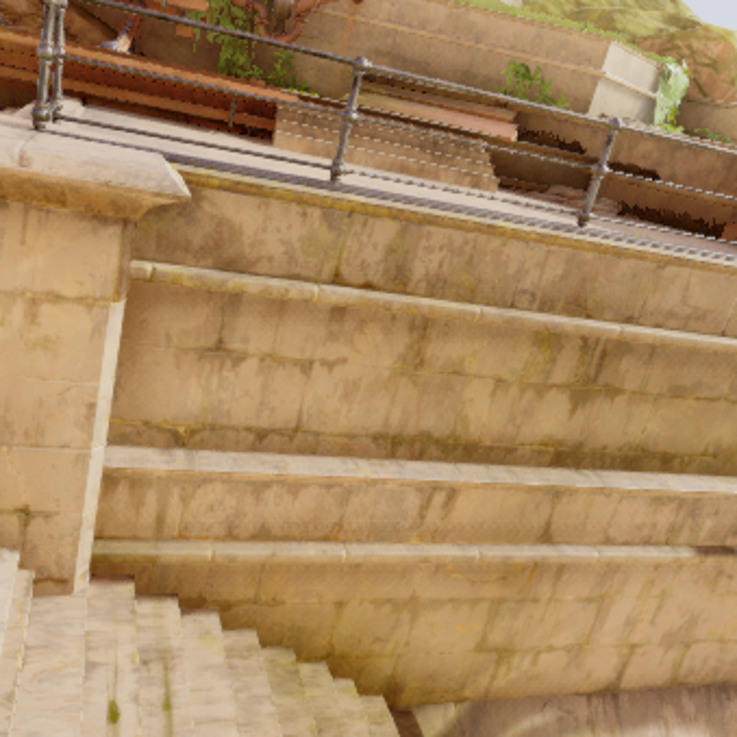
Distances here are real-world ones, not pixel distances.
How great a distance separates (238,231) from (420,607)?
3.80 m

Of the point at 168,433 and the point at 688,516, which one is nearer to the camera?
the point at 168,433

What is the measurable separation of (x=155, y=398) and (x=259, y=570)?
171 cm

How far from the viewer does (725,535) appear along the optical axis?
24.5 ft

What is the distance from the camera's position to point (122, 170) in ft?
11.6

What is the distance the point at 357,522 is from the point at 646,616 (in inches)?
142

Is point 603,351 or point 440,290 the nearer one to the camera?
point 440,290

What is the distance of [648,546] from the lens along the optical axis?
712 centimetres

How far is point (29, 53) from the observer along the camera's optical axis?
8457 millimetres

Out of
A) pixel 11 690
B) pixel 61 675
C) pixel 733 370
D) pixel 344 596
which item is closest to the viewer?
pixel 11 690

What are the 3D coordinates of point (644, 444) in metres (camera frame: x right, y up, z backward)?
(2.55, -0.68, -6.85)

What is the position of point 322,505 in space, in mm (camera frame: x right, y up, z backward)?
(-390, -1075, -5662)

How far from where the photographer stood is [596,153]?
1037 centimetres

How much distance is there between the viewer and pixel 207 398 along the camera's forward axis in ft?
16.9

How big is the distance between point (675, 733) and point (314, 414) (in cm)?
572

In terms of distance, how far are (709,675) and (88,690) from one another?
695 cm

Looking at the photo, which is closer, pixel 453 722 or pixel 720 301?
pixel 720 301

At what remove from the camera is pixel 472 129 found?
33.2 feet

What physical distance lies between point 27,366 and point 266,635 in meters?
3.27

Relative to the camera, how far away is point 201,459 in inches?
204

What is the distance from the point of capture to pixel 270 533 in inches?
221

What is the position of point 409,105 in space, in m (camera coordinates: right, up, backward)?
(0.62, 4.18, -10.79)

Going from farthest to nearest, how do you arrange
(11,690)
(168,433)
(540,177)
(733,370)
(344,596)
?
(540,177) > (733,370) > (344,596) > (168,433) > (11,690)
